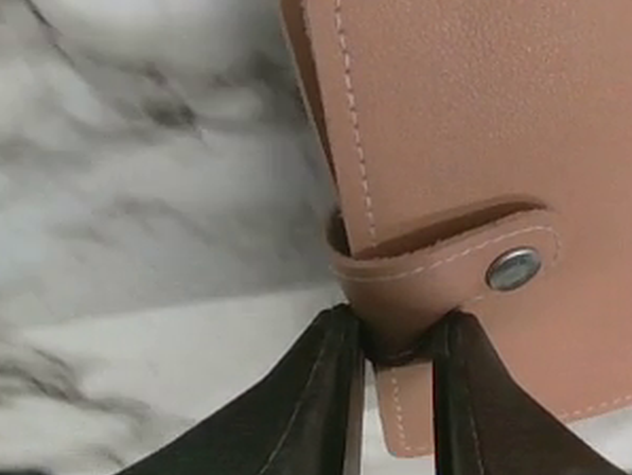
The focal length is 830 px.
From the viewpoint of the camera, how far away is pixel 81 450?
0.573ft

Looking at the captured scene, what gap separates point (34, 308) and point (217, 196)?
38 mm

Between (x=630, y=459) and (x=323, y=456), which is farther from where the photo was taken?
(x=630, y=459)

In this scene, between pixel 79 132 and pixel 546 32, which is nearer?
pixel 546 32

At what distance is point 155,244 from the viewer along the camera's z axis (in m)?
0.15

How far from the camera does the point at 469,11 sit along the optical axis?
11.3 cm

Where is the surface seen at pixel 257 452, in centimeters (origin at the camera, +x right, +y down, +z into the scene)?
(-0.6, 2.2, 8.5)

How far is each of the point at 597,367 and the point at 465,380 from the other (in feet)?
0.21

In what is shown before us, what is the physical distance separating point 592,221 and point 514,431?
2.39 inches

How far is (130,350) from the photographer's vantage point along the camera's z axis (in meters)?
0.16

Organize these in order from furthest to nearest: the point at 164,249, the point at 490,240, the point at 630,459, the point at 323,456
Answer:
the point at 630,459 > the point at 164,249 > the point at 490,240 > the point at 323,456

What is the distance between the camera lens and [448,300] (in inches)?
5.40

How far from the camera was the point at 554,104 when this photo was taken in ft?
0.40

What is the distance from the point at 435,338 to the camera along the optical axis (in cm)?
13.8

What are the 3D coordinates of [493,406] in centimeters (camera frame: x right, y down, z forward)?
(2.1, 2.0, 9.5)

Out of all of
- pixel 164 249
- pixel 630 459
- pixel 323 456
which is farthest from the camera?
pixel 630 459

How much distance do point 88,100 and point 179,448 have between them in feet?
0.22

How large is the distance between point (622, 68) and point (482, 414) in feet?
0.20

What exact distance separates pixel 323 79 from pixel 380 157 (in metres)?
0.01

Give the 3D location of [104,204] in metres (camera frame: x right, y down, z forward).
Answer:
(-0.035, -0.006, 0.147)

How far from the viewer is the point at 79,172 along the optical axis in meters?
0.14

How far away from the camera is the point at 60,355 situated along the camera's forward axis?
0.16 meters

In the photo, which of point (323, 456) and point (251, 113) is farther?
point (251, 113)
